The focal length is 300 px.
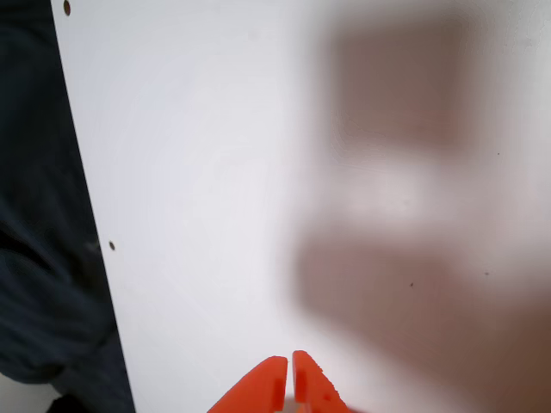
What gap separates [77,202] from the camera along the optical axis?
12.36 inches

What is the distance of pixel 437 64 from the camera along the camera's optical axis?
0.08 meters

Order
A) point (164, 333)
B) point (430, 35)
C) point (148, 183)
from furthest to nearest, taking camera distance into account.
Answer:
point (164, 333), point (148, 183), point (430, 35)

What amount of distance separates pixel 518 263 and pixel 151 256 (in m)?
0.19

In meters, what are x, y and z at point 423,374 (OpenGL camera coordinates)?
(0.058, -0.064, -0.116)

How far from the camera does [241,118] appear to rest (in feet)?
0.40

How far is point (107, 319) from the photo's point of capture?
0.41 meters

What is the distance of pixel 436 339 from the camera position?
0.357ft

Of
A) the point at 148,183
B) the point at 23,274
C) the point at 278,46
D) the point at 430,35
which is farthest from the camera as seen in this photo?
the point at 23,274

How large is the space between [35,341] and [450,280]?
0.55 m

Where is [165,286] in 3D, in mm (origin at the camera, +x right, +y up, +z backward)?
(-71, -50, -198)

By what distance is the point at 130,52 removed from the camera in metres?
0.14

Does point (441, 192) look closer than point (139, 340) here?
Yes

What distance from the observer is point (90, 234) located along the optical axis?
33.4cm

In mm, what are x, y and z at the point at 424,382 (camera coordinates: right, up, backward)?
(59, -67, -117)

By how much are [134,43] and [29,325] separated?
1.479 feet

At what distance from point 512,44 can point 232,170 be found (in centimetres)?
10.1

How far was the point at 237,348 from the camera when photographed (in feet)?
0.58

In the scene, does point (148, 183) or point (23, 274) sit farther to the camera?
point (23, 274)

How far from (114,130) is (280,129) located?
110mm

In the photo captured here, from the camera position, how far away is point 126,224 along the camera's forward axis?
0.20 m

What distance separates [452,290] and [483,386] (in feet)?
0.13

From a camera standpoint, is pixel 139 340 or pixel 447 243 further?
pixel 139 340
